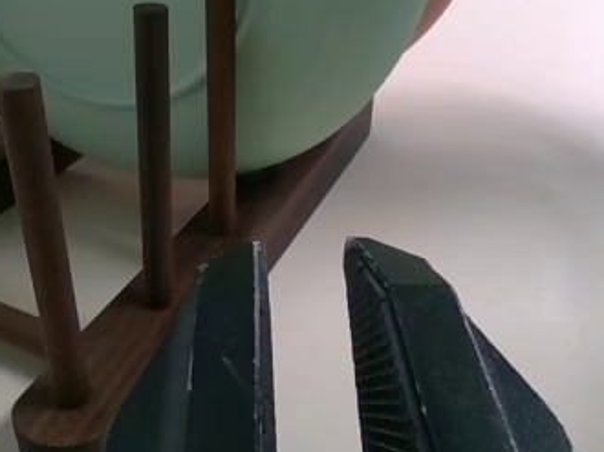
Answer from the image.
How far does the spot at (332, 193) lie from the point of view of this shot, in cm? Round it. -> 28 centimetres.
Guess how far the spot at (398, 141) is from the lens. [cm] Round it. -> 32 centimetres.
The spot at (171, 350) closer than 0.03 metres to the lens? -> No.
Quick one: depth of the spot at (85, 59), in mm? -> 227 millimetres.
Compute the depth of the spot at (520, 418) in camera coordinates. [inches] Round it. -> 3 inches.
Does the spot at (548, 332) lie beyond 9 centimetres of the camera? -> Yes.
